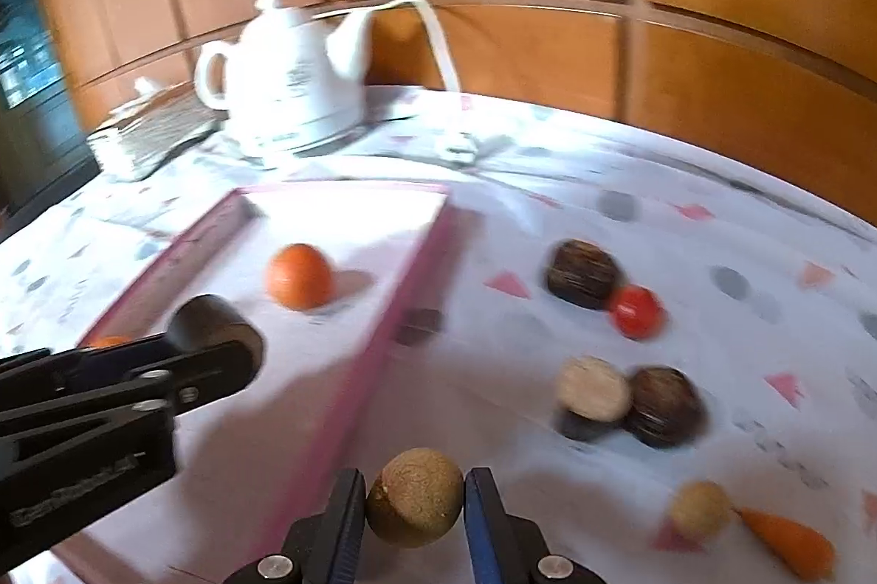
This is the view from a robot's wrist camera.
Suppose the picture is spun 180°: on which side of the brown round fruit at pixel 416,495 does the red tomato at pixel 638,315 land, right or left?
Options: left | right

left

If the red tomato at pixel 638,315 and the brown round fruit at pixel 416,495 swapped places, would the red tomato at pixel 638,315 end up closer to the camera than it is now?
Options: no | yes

yes

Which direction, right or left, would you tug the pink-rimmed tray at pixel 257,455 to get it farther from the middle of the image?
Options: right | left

left

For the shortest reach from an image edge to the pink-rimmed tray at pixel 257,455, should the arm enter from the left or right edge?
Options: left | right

left

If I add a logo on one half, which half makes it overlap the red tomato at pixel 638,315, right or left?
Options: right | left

right

